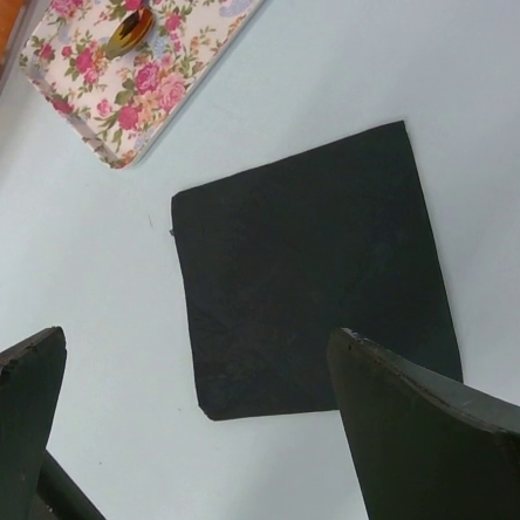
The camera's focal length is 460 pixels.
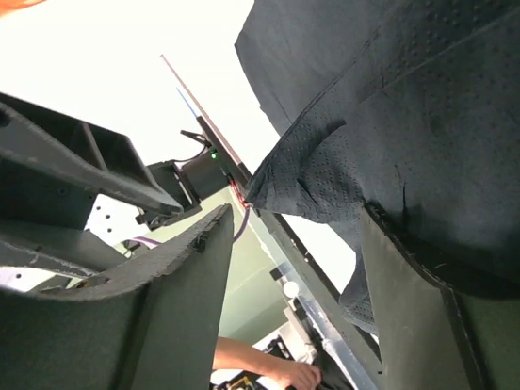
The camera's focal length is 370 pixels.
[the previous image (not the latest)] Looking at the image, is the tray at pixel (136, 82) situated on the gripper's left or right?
left

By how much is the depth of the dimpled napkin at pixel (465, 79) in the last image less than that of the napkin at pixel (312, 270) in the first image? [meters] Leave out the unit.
0.286

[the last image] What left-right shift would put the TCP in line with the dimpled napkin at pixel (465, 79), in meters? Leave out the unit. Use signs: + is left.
-0.031

